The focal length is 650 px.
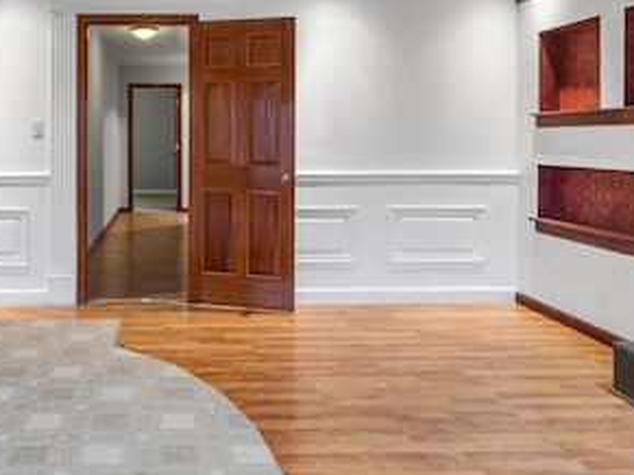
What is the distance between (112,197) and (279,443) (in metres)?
6.84

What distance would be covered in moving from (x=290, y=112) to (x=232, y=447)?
2.76 meters

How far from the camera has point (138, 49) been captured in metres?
9.00

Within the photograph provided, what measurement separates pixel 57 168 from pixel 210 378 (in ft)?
6.96

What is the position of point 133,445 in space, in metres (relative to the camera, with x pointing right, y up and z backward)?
(-0.66, -0.73, -2.31)

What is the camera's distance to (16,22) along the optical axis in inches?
170

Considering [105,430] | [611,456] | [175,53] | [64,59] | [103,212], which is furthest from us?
[175,53]

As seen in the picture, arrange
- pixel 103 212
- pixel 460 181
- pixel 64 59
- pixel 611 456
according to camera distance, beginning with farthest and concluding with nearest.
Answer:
pixel 103 212 > pixel 460 181 > pixel 64 59 > pixel 611 456

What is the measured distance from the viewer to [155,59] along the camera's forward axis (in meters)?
10.0

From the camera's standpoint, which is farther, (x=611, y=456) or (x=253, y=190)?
(x=253, y=190)

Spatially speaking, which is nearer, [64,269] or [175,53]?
[64,269]

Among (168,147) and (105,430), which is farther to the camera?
(168,147)

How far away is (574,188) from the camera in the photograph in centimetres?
510

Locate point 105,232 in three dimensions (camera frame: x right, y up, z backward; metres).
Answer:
(-2.69, 0.06, -7.96)

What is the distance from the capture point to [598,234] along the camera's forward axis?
4.52 meters

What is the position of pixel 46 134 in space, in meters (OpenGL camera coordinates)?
(-1.99, 0.76, -4.48)

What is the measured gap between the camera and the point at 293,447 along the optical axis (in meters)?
2.72

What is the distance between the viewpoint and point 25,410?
2.49 m

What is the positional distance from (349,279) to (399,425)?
215 cm

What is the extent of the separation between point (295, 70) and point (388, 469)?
115 inches

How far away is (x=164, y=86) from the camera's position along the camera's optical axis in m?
10.0

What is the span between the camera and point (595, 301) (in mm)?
4588

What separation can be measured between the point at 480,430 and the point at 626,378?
3.00ft
